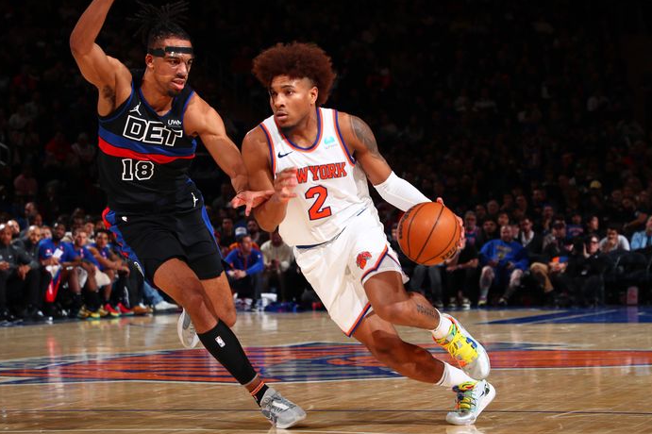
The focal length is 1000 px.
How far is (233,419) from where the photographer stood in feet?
17.4

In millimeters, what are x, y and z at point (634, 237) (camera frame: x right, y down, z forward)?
(4629, 304, 14948)

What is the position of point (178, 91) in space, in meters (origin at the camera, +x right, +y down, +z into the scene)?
(-0.82, -0.71, 5.57)

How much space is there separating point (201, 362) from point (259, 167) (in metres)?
3.35

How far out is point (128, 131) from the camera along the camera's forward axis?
18.2 ft

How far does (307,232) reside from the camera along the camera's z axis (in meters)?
5.29

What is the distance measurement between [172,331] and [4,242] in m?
3.25

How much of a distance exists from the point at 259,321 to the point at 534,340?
193 inches

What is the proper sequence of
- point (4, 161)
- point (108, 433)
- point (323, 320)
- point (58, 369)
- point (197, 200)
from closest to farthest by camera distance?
1. point (108, 433)
2. point (197, 200)
3. point (58, 369)
4. point (323, 320)
5. point (4, 161)

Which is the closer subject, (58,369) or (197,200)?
(197,200)

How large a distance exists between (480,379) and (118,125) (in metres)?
2.41

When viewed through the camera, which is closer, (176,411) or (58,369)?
(176,411)

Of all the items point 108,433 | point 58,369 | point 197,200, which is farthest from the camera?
point 58,369

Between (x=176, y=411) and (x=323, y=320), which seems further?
(x=323, y=320)

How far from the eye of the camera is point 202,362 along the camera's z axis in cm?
816

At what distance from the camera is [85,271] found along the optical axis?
14552mm

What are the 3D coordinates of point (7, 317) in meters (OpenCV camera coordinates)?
(-4.44, 1.40, 13.89)

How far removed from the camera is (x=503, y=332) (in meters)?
10.5

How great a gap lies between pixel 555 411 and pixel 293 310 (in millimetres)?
10949

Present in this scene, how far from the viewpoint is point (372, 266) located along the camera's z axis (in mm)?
5054

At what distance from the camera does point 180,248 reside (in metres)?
5.59

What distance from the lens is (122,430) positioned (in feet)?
16.2

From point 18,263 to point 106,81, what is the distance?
8.90 meters
